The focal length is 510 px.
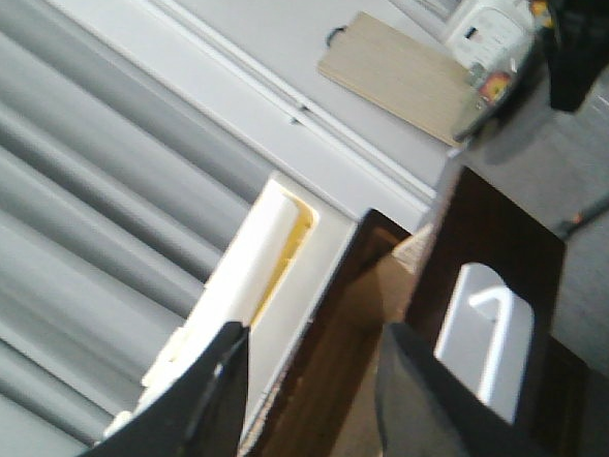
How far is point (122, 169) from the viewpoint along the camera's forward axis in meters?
1.018

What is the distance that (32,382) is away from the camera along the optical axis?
0.723 metres

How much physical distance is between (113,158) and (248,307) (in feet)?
2.632

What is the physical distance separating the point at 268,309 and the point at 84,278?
58.6 centimetres

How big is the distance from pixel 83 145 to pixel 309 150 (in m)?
0.477

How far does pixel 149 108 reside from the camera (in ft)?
3.667

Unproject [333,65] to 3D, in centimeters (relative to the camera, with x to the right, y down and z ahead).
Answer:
(7.6, -42.6, 132.3)

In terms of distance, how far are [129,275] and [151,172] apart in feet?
0.817

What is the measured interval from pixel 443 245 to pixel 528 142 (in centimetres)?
61.2

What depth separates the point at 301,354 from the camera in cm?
31.1

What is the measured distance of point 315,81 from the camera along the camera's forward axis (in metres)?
1.289

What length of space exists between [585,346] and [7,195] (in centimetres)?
87.4

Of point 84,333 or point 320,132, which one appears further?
point 320,132

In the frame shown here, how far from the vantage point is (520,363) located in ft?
0.668

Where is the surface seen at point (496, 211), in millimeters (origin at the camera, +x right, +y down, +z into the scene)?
(108, -10, 284)

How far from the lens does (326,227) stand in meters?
0.364

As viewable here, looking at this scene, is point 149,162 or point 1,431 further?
point 149,162

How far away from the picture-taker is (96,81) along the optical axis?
1105mm

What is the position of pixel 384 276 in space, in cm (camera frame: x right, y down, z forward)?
(6.2, 3.7, 39.4)

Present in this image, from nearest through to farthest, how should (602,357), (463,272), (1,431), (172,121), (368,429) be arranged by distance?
1. (463,272)
2. (368,429)
3. (602,357)
4. (1,431)
5. (172,121)

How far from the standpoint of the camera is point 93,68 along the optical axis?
3.663 ft

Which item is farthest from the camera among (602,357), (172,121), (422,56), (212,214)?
(422,56)

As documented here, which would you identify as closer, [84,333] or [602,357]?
[602,357]
